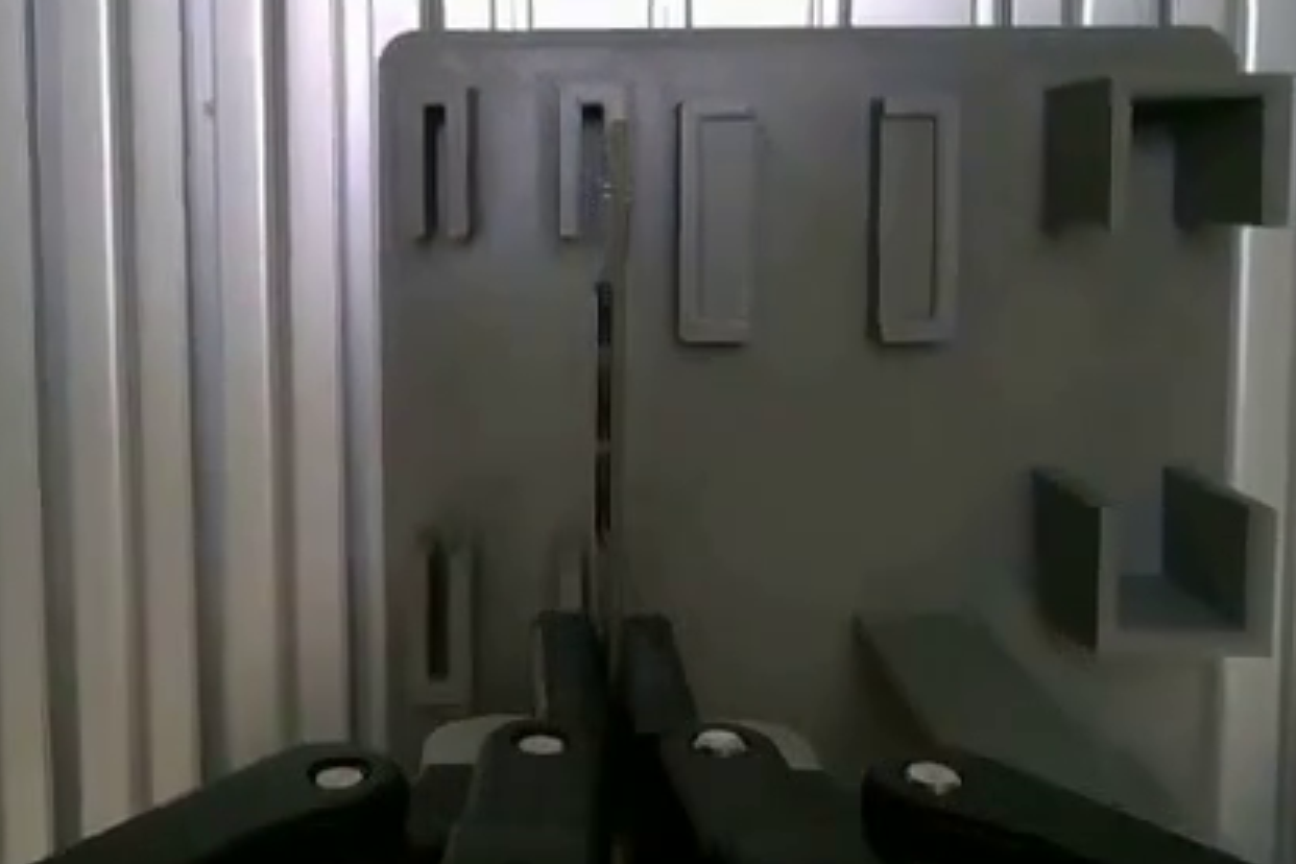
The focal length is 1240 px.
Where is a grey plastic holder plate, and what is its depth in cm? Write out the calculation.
Position in the image: (931, 286)
Opposite edges: (387, 395), (1223, 417)
Size in pixels = √((1223 - 387)² + (417 - 395)²) = 836 px
Physical size ≈ 20.6 cm
Distance = focal length × physical size / size in pixels = 1240 × 20.6 / 836 = 30.6 cm
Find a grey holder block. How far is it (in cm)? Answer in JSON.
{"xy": [1203, 602], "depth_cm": 28.0}
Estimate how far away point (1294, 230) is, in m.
0.304
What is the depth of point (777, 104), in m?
0.298
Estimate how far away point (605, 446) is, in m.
0.304
